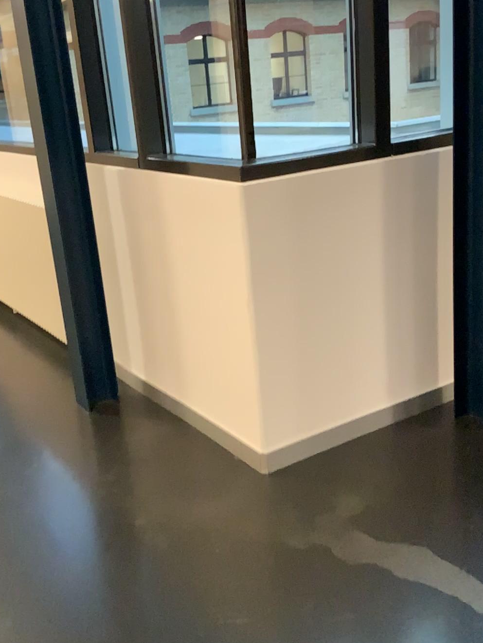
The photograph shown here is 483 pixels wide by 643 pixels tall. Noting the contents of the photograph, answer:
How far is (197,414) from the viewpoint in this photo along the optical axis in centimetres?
321

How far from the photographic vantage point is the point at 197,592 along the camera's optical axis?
2.23m

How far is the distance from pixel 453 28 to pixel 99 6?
155 cm

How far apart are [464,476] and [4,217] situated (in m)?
2.77

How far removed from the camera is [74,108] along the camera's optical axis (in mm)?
3388

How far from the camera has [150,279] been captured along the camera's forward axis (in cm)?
328

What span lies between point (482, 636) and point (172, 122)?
2.59m

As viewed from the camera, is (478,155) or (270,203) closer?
(270,203)

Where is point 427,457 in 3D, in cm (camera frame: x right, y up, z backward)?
(68, -50, -285)

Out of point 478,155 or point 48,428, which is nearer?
point 478,155

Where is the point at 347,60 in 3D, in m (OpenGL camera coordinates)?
(0.38, 0.93, -2.74)

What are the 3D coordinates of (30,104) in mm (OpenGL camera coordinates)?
(-854, 878, -3118)

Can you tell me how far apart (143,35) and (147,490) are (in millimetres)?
1733

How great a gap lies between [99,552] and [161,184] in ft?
4.44

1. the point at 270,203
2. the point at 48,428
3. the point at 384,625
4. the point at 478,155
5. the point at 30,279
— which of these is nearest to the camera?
the point at 384,625

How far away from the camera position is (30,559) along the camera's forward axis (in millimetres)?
2448

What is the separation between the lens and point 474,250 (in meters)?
2.89

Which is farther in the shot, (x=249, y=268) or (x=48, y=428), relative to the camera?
(x=48, y=428)

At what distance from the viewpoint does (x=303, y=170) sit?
8.64 ft

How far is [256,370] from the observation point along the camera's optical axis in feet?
8.82

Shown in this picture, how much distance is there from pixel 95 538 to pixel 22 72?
1.83m

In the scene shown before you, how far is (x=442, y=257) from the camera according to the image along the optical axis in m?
3.03

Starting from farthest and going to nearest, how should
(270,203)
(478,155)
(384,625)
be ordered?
(478,155), (270,203), (384,625)
